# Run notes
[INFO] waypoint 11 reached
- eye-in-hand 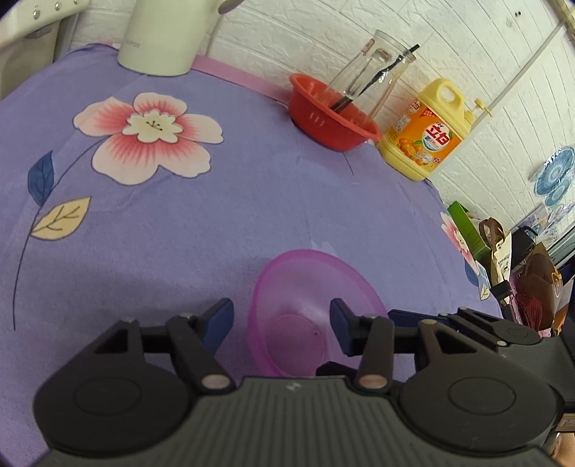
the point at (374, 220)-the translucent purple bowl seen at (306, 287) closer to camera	translucent purple bowl seen at (306, 287)
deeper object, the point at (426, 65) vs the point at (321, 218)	point at (426, 65)
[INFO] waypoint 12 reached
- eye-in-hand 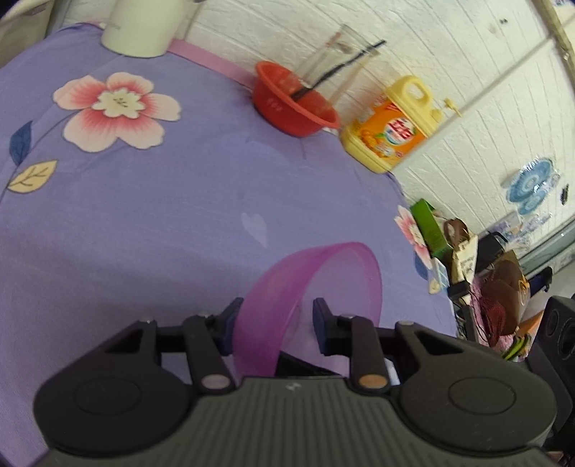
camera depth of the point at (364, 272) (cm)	18.4
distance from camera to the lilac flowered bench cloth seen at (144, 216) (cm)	19.7
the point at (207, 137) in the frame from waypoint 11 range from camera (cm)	26.6
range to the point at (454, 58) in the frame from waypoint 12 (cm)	46.0
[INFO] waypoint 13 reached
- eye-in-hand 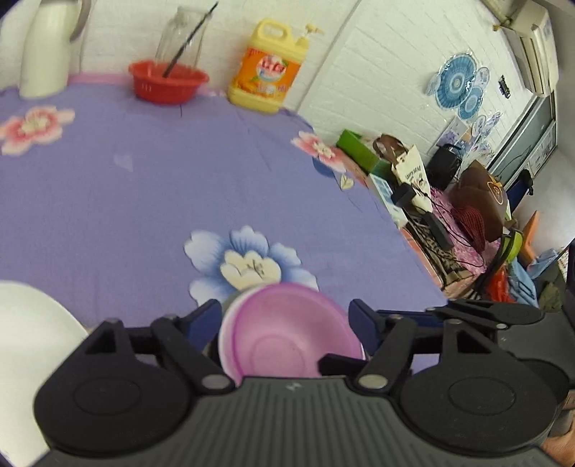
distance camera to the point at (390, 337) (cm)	8.4
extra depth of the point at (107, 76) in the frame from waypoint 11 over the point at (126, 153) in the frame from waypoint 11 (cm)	4.6
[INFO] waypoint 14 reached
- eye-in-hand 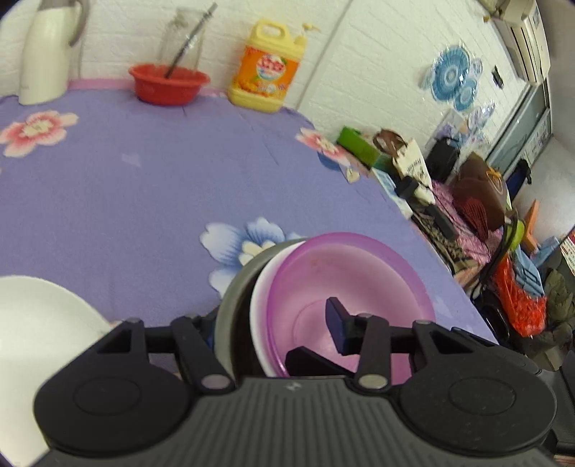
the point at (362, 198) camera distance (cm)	47.8
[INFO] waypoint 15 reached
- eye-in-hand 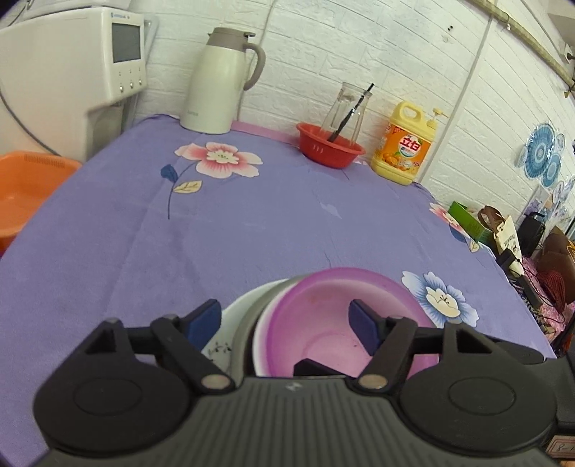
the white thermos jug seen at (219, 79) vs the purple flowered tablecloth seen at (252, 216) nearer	purple flowered tablecloth
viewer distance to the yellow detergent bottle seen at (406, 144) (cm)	68.5
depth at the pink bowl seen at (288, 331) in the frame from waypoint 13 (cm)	21.7
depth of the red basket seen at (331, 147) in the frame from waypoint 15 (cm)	58.7
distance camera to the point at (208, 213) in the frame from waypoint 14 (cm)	28.7
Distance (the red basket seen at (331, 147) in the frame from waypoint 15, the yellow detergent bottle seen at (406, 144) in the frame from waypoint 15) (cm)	26.1
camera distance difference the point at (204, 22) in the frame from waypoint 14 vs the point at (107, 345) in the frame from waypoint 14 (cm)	31.3
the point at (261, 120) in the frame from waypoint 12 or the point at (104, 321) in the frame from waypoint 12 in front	point at (104, 321) in the frame from waypoint 12
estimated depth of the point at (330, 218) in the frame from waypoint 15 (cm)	41.4
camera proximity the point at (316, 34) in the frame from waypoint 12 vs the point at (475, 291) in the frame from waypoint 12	point at (316, 34) in the frame from waypoint 12
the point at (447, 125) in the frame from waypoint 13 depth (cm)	114.7
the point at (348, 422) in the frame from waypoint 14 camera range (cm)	4.6
